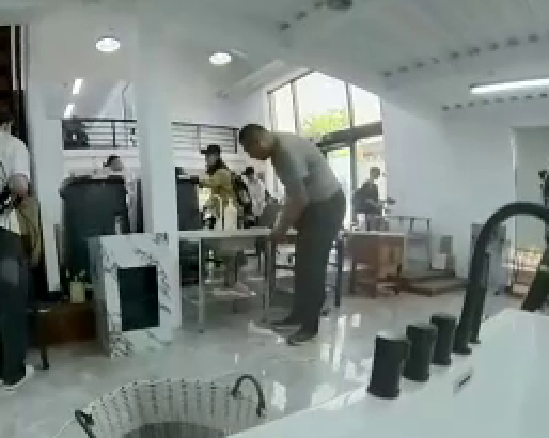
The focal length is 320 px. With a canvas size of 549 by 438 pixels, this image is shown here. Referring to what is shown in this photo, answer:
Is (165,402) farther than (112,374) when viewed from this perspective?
No

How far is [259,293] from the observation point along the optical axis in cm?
291.2

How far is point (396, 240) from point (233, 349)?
2.90 metres

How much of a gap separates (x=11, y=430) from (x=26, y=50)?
2906 millimetres

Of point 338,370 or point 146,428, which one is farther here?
point 338,370

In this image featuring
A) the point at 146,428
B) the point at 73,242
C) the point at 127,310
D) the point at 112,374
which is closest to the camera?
the point at 146,428

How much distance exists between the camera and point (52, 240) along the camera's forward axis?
2.15m

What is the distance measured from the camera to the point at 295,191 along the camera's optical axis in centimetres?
221.0

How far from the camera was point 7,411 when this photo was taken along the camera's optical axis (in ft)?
3.07

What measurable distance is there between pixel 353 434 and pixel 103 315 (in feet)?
6.33

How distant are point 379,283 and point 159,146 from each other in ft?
9.97

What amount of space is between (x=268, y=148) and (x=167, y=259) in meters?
0.97

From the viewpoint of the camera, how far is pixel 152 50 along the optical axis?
2.60 metres

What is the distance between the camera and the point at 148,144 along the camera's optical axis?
2.51 m

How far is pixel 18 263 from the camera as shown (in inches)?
48.88

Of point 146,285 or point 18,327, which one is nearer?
point 18,327

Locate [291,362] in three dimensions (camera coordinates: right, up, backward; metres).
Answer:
(0.149, -0.846, -1.944)

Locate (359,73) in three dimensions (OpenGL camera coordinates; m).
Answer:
(1.136, 1.811, -4.456)

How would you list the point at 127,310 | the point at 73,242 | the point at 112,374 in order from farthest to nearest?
the point at 73,242 → the point at 127,310 → the point at 112,374

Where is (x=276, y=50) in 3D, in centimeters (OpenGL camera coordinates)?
(12.1, 176.8, -362.7)

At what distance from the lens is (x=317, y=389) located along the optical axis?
1.60m

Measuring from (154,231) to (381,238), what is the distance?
2.72m

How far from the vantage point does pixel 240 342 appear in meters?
2.21
